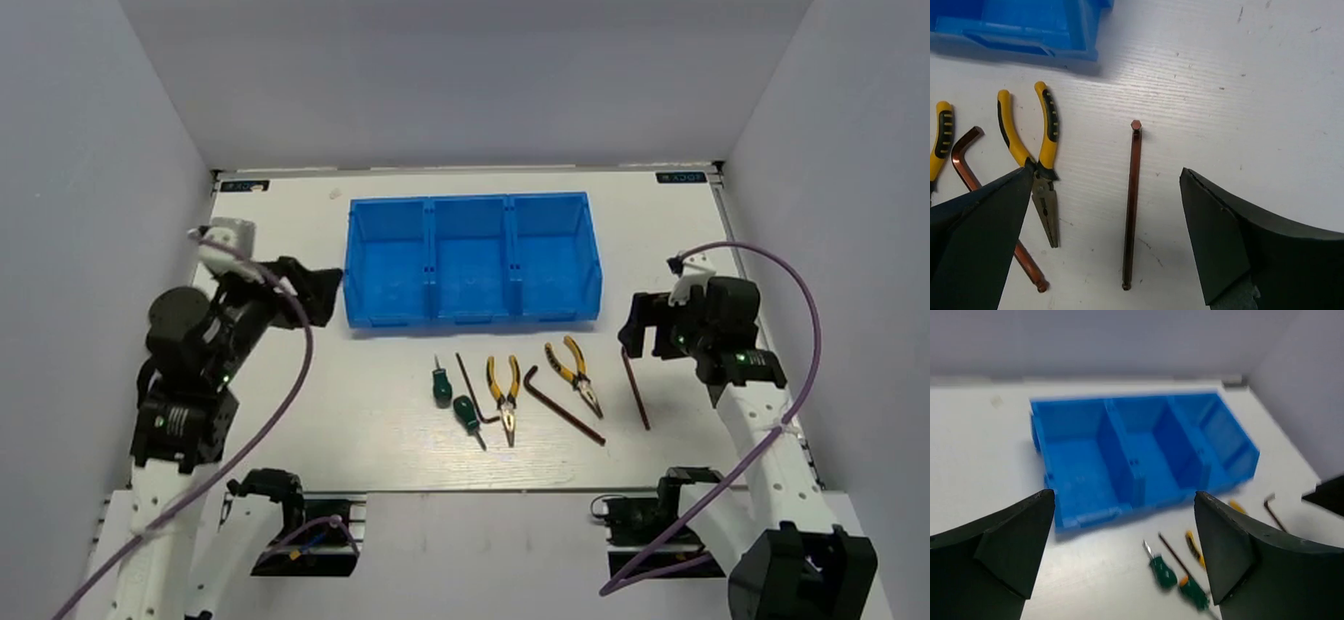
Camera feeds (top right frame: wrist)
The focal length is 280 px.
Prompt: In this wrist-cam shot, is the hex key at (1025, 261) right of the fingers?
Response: No

